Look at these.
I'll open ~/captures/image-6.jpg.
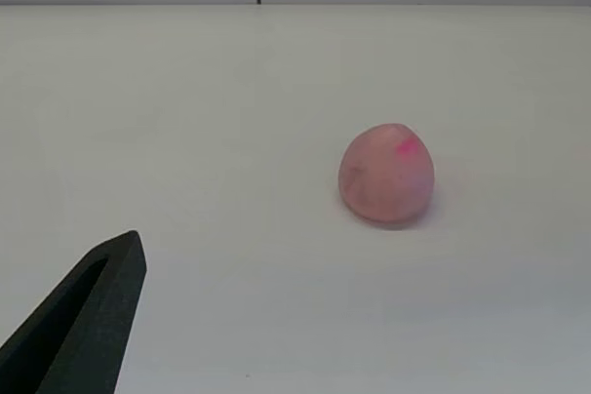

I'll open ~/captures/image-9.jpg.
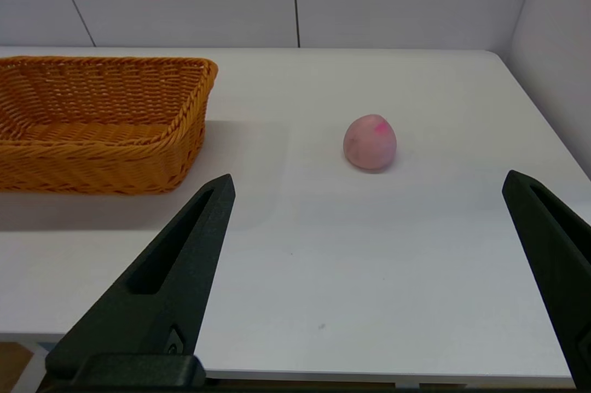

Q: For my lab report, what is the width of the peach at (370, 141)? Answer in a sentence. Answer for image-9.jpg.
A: The width across the peach at (370, 141) works out to 5.8 cm.
